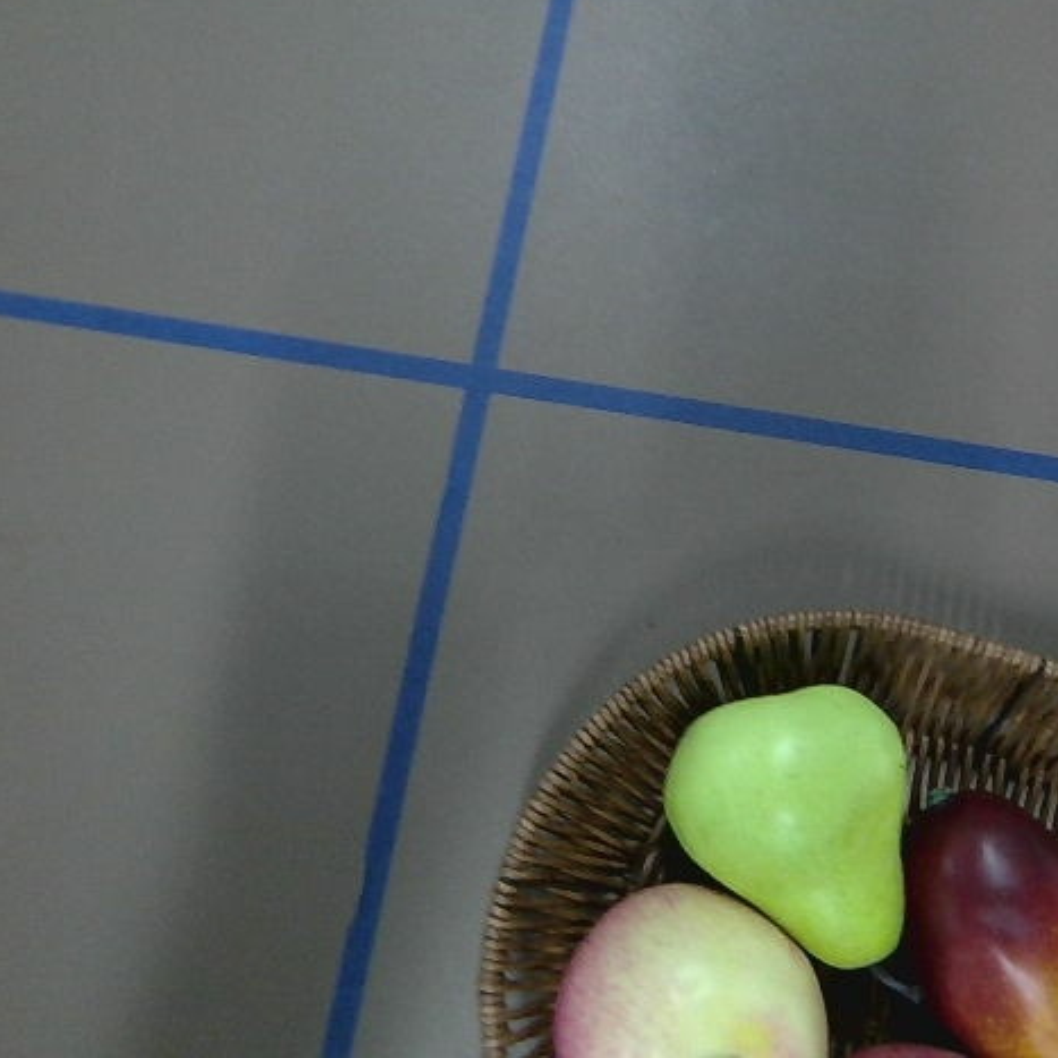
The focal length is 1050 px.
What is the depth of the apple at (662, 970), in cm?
31.5
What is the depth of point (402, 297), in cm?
40.9
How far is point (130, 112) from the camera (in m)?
0.418
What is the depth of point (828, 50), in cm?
43.1
